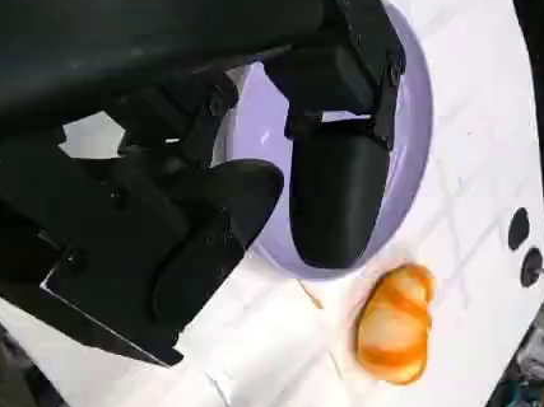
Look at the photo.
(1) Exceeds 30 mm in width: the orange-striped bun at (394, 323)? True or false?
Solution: true
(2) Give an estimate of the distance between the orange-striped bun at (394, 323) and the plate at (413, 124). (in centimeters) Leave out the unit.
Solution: 16.2
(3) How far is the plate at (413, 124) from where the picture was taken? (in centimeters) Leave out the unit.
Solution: 40.5
